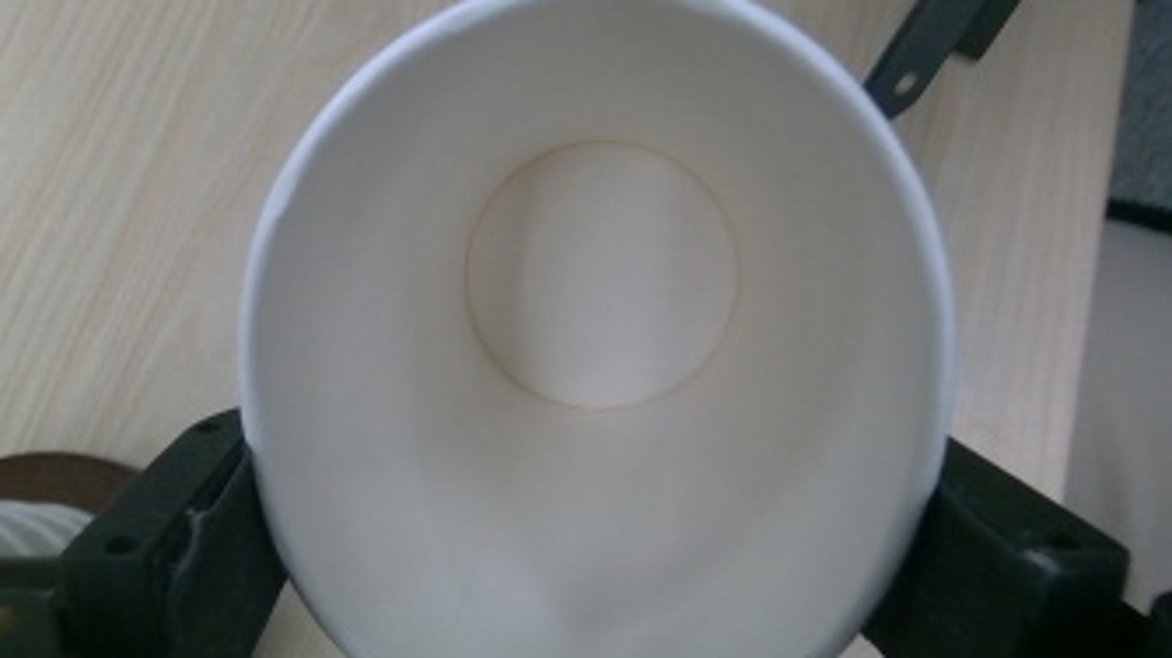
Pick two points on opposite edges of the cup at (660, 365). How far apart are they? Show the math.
Real size ≈ 7.3 cm
Edge pixels: (243, 365), (949, 365)
Size in pixels = 949 − 243 = 706 px
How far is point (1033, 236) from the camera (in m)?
0.233
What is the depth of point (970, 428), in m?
0.220
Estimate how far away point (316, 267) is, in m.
0.087
